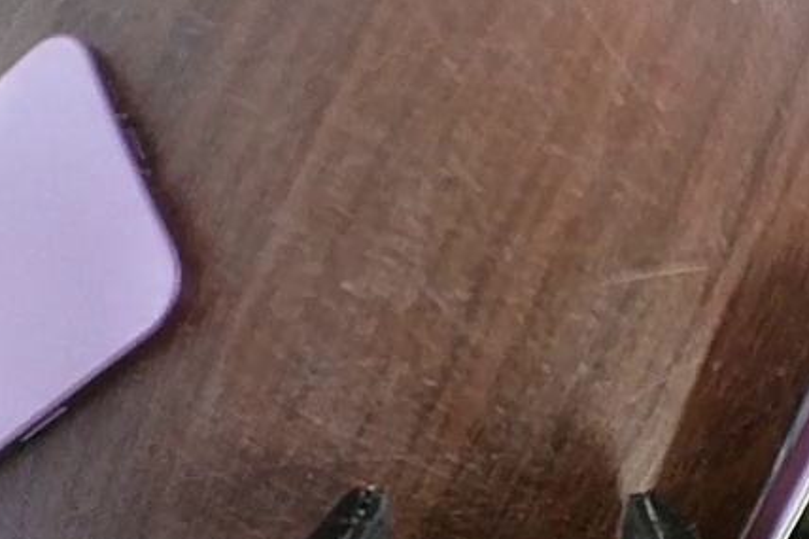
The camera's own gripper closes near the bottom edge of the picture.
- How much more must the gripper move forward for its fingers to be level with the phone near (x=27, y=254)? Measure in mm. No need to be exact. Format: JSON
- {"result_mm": 26}
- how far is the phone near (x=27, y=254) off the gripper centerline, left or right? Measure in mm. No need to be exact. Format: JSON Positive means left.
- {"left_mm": 98}
